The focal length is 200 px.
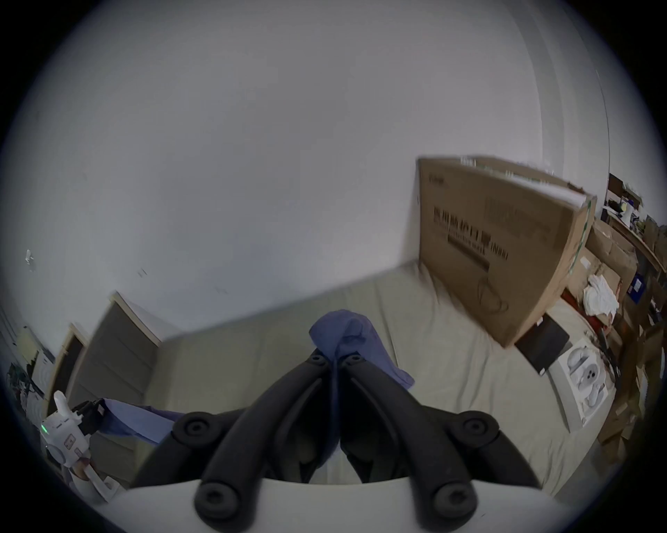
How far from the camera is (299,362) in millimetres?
604

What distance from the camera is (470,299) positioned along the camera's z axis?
625mm

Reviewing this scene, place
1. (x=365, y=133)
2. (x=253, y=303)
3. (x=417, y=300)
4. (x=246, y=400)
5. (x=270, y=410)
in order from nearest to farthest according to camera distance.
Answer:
(x=270, y=410), (x=246, y=400), (x=365, y=133), (x=417, y=300), (x=253, y=303)

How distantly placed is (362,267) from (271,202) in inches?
18.68

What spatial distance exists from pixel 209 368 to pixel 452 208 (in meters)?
1.101

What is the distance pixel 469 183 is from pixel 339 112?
47.1 cm

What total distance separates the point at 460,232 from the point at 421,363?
0.461 metres

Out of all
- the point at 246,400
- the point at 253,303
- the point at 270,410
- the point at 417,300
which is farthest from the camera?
the point at 253,303

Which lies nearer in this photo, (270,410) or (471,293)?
(270,410)

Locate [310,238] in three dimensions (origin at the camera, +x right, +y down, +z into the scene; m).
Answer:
(-0.085, -0.108, 0.736)

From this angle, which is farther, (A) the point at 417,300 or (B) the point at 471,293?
(A) the point at 417,300

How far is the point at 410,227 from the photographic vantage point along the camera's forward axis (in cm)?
82.8

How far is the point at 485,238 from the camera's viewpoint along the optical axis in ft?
1.606

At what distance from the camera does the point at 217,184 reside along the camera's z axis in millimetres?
543

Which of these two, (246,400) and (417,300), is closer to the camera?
(246,400)

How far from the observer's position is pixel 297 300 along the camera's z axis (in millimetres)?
863

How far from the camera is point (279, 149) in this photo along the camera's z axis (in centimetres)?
54.2

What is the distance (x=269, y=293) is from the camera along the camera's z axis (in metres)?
0.814

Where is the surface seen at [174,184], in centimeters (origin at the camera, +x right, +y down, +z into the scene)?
(-53.9, -28.0, 48.8)

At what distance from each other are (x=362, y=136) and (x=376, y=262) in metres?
0.526

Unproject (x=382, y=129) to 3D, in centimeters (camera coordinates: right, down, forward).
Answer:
(17.3, -48.6, 57.7)

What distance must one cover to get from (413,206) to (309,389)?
0.843 m

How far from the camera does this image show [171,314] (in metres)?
0.733
